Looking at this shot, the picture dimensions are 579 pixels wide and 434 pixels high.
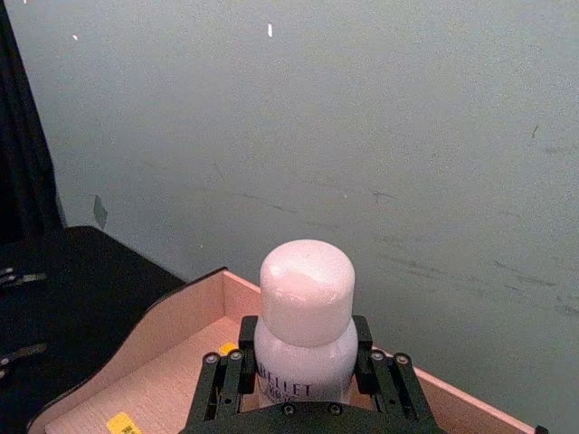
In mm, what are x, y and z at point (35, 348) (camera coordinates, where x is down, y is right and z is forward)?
(106, -202, 283)

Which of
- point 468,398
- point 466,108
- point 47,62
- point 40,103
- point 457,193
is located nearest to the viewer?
point 468,398

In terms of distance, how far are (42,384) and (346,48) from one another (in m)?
0.47

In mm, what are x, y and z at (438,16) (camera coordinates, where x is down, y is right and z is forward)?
(-144, 108, 253)

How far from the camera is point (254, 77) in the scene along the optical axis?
37.6 centimetres

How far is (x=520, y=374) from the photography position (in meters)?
0.29

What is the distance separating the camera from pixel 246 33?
36.5 centimetres

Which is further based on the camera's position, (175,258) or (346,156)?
(175,258)

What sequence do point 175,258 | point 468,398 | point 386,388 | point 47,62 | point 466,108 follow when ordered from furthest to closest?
point 47,62 > point 175,258 > point 466,108 > point 468,398 > point 386,388

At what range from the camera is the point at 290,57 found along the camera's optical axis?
0.34m

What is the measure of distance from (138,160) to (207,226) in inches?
7.07

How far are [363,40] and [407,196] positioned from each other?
0.446 ft

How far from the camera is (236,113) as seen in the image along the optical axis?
40.9 centimetres

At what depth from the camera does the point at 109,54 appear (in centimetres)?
54.4

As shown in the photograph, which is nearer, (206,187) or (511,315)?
(511,315)

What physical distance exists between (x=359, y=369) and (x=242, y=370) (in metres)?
0.05

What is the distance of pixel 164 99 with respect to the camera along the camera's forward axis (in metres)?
0.49

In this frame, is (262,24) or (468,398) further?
(262,24)

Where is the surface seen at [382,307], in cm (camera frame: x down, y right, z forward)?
(9.2, 9.6, 36.0)

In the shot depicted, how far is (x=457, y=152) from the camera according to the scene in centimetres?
27.2

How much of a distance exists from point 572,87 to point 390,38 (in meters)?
0.13

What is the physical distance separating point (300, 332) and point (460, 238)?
0.718 feet

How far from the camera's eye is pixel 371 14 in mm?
282
